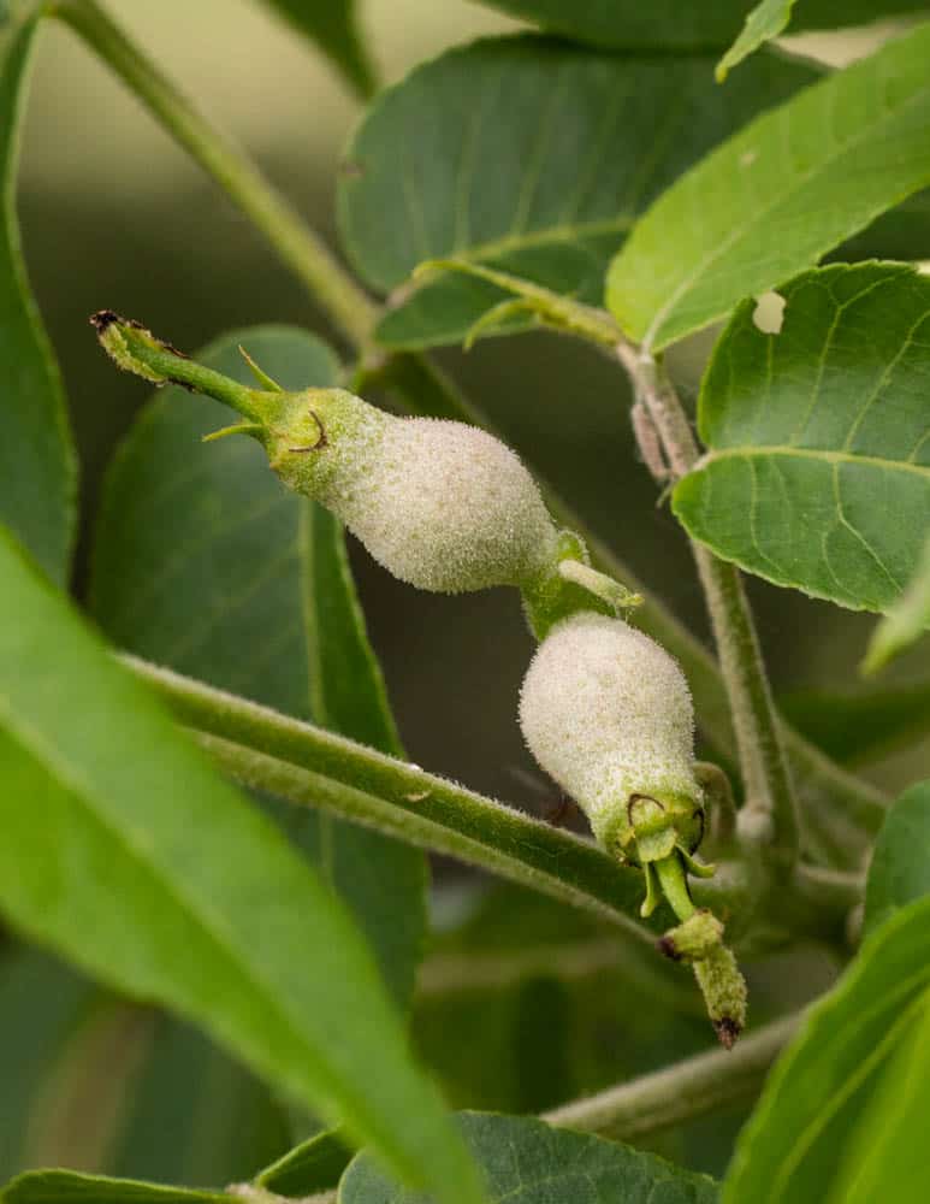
(1) How much deeper does the shaded leaf at [254, 606] sit in the image than the green stem at [434, 807]? In centimetres, please. A rough figure will do.
Solution: 6 cm.
(2) Ranking point [39, 903] and the fuzzy white nut husk at [609, 718] by distance from the camera, which comes out farther?
Solution: The fuzzy white nut husk at [609, 718].
(3) What's the distance to point [359, 447] from the camera position? In centimetres, please. A rough figure will do.
Solution: 14 cm.
(4) How far is point [918, 396] from where the picture was taken? In centimetres, please. A rough figure will do.
Solution: 15 cm.
(5) 51 cm — is point [573, 90] closer than that to the camera?
Solution: Yes.
